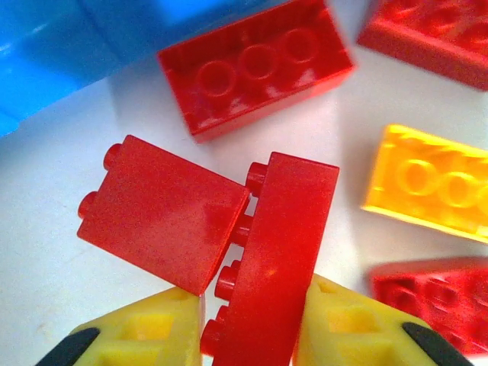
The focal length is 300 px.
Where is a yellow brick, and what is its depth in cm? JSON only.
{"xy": [429, 182], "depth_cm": 10.6}
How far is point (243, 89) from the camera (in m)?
0.105
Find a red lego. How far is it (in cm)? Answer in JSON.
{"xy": [236, 74], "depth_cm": 10.5}
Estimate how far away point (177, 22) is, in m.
0.090
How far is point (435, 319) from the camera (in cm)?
10.4
